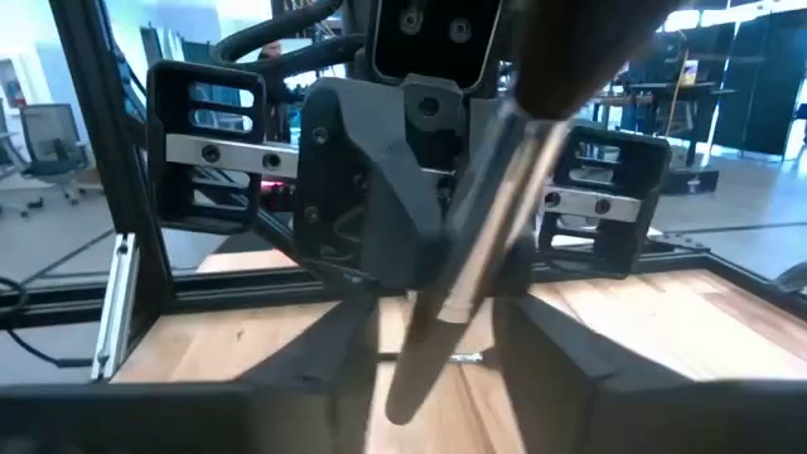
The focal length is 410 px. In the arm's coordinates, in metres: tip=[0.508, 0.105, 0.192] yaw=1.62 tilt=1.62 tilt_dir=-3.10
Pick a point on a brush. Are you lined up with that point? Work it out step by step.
Brush: at (486, 215)
Spot straight below the gripper: below the image
Gap right in the image ~ 0.006 m
Gap up in the image ~ -0.028 m (measured in the arm's xy plane; from this camera angle, the point appears above the landing spot)
Image right, in the arm's axes = (cos(yaw), sin(yaw)) = (cos(1.62), sin(1.62)) = (-0.049, 0.999)
Image up, in the arm's axes = (-sin(yaw), cos(yaw)) = (-0.999, -0.049)
Move = gap right * image right + gap up * image up = 0.006 * (-0.049, 0.999) + (-0.028) * (-0.999, -0.049) = (0.028, 0.007) m
Goal = tip + move = (0.508, 0.105) + (0.028, 0.007) = (0.536, 0.112) m
Length of the move = sqrt(0.028**2 + 0.007**2) = 0.029 m
Lined up (within 0.02 m)? 0.029 >= 0.02, so no
